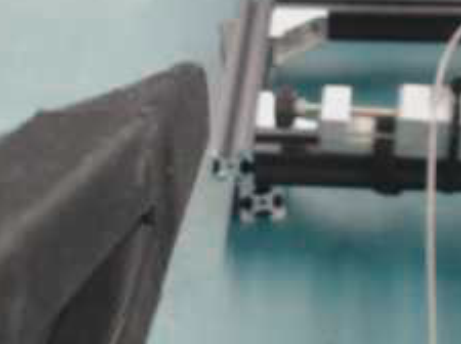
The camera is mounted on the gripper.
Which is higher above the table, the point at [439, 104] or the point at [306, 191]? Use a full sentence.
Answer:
The one that's higher is the point at [439, 104].
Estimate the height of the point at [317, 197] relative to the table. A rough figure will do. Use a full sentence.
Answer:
Relative to the table, the height of the point at [317, 197] is 0 centimetres.
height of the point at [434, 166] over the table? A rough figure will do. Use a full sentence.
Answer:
Relative to the table, the height of the point at [434, 166] is 3 centimetres.
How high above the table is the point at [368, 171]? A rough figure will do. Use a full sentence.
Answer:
Relative to the table, the height of the point at [368, 171] is 3 centimetres.
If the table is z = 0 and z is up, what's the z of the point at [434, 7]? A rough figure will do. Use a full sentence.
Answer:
Relative to the table, the height of the point at [434, 7] is 3 centimetres.
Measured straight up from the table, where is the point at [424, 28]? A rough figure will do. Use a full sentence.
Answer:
Relative to the table, the height of the point at [424, 28] is 2 centimetres.
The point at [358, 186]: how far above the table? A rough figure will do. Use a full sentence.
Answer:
Measured up from the table, the point at [358, 186] is at 2 centimetres.
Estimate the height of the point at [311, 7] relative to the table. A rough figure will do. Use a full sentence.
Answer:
The point at [311, 7] is 3 centimetres above the table.
